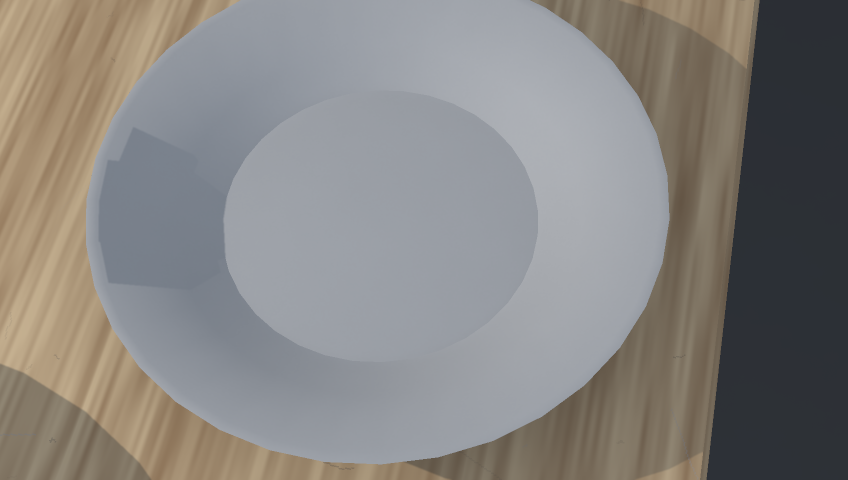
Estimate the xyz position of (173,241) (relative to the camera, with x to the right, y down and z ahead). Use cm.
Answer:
(-7.6, 0.0, 39.0)

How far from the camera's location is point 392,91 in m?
0.425

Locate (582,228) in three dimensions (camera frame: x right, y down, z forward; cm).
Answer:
(4.8, -0.3, 38.9)

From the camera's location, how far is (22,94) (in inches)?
17.05

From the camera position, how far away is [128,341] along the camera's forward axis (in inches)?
14.24

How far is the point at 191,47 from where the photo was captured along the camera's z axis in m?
0.415

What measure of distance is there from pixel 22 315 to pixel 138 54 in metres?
0.102

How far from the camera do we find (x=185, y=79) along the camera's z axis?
412 mm

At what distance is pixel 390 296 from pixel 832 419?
88.5 cm

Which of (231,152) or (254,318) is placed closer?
(254,318)

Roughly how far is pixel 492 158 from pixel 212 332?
105 millimetres

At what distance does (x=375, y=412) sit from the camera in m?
0.357

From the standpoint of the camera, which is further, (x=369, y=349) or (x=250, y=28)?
(x=250, y=28)

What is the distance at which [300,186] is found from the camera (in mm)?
407

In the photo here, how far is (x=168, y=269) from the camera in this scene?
0.384m

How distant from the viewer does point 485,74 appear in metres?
0.420

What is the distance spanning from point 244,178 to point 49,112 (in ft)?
0.243

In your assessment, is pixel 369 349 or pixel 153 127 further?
pixel 153 127

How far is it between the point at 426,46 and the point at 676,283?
0.113 metres

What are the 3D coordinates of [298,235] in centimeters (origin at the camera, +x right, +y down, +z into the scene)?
(-3.9, -0.1, 39.8)

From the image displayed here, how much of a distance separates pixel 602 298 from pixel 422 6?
12.1 cm
